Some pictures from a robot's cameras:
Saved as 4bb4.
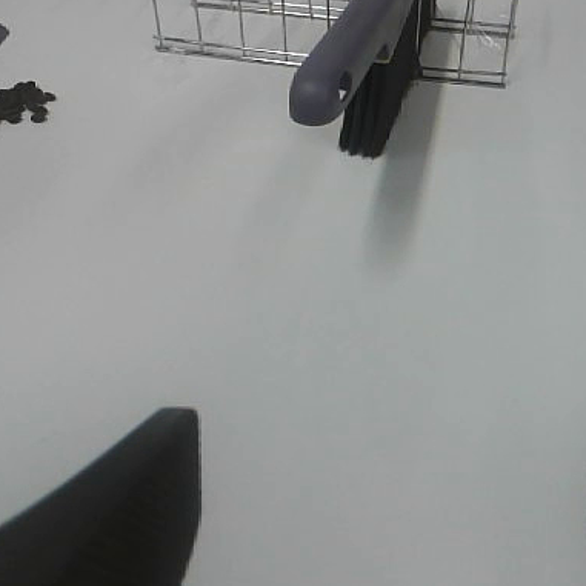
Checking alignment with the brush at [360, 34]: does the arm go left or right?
left
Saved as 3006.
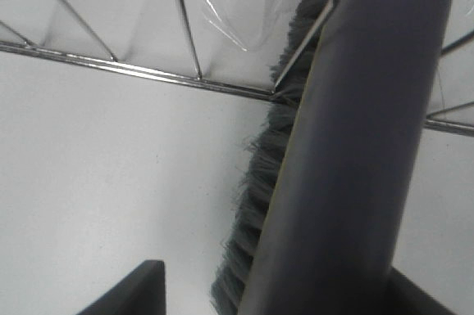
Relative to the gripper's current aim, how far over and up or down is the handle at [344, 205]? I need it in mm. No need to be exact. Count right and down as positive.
(19, -32)
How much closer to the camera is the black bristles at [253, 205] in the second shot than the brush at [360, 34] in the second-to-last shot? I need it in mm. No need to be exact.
250
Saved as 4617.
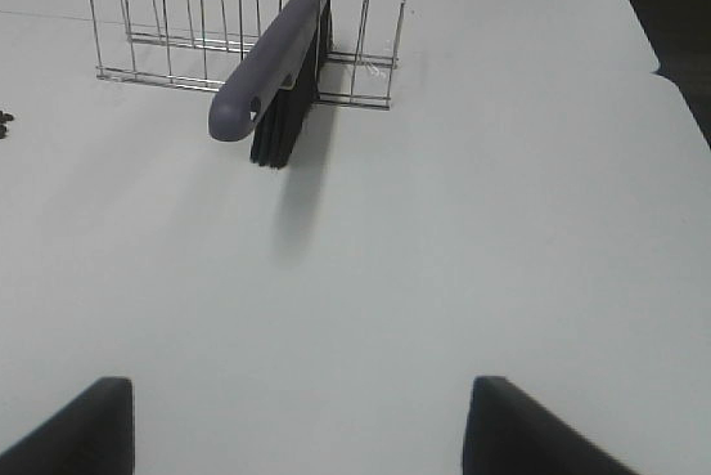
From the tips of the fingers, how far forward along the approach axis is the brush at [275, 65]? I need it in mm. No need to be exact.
377
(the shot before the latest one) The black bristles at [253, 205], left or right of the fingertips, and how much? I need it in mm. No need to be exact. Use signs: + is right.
-3
